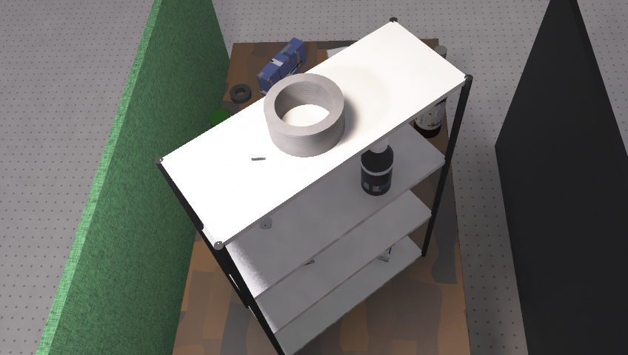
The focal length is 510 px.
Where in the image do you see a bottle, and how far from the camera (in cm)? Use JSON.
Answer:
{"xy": [377, 168], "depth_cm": 79.0}

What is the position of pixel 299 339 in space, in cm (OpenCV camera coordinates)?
(-3.3, 36.9, 114.9)

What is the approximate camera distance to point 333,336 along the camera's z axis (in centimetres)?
115.8

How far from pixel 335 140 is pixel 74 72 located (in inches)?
91.58

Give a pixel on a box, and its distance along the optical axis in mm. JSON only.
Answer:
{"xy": [282, 65], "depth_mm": 1514}

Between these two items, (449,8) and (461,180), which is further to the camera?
(449,8)

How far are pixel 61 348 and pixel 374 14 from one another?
225.1 centimetres

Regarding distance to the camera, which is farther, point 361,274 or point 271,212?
point 361,274

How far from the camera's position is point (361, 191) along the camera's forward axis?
86.8 cm

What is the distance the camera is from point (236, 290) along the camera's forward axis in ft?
3.616

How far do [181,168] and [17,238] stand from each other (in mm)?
1769

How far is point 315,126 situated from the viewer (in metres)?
0.631

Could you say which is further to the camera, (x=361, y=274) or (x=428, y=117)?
(x=428, y=117)

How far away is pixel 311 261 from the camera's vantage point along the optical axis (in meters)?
1.020

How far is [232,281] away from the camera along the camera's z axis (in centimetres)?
105.9

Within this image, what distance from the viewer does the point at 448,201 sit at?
51.91 inches

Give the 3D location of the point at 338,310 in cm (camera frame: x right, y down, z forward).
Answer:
(5.6, 31.0, 117.8)

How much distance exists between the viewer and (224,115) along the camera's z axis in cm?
140.9

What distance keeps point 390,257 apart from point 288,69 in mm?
670
